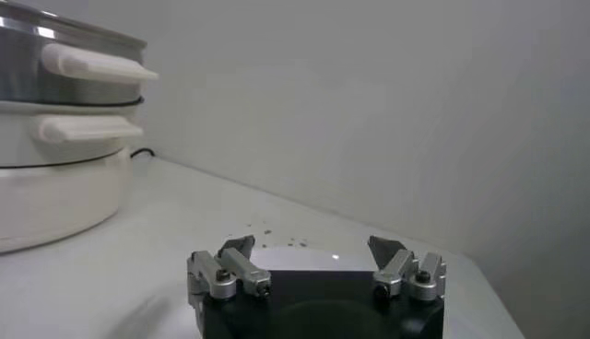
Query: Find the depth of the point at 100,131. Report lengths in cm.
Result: The point at 100,131 sits 28.1 cm from the camera.
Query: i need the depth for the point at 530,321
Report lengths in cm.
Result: The distance between the lens and the point at 530,321 is 53.0 cm.
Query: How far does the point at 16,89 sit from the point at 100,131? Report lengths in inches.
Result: A straight line from the point at 100,131 to the point at 16,89 would be 2.5 in long.
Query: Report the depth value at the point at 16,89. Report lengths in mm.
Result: The point at 16,89 is at a depth of 240 mm.
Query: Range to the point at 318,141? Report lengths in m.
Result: The camera is separated from the point at 318,141 by 0.557 m.
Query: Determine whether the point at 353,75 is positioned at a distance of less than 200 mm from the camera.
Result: no
